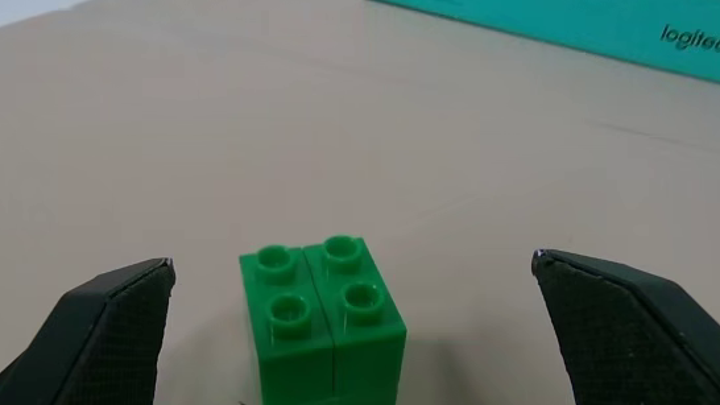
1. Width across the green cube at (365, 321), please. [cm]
roughly 1.5 cm
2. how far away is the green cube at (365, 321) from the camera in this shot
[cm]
I'd say 10.7 cm.
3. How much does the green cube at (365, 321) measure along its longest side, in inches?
Probably 1.4 in.
